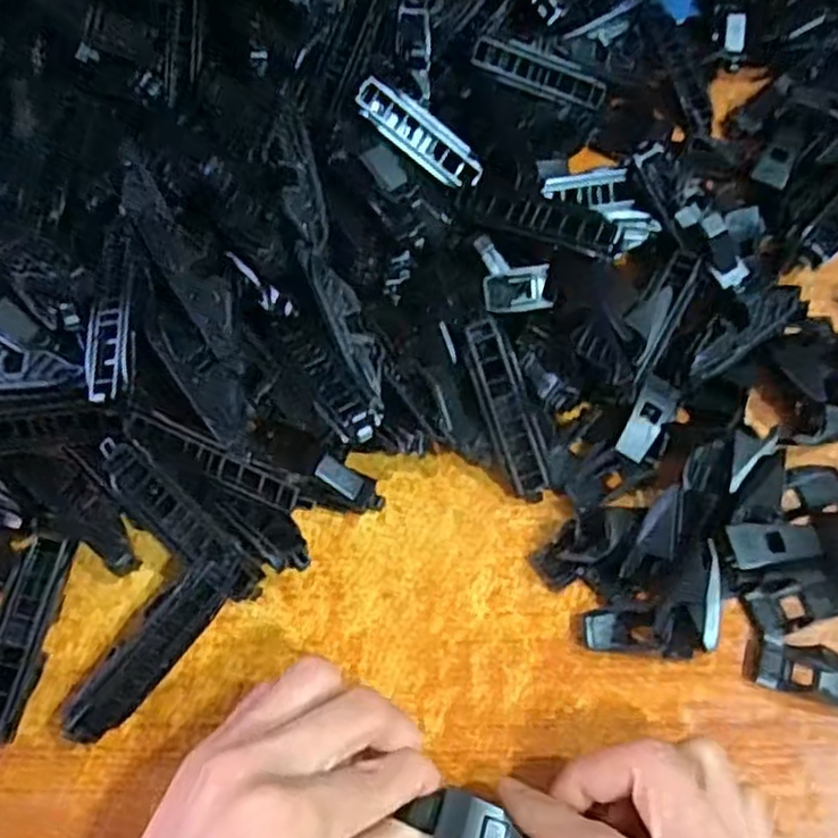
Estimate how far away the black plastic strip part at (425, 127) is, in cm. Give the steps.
Opposite edges: (359, 86), (477, 183)
Actual span ≈ 7.1 cm
Span in the image = √((477 - 359)² + (183 - 86)²) = 153 px
Focal length ≈ 800 px
Distance from the camera = focal length × actual span / span in the image = 800 × 7.1 / 153 = 37.1 cm
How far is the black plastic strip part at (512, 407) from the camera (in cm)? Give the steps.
Opposite edges: (476, 319), (540, 499)
Actual span ≈ 7.9 cm
Span in the image = √((540 - 476)² + (499 - 319)²) = 191 px
Distance from the camera = focal length × actual span / span in the image = 800 × 7.9 / 191 = 33.1 cm
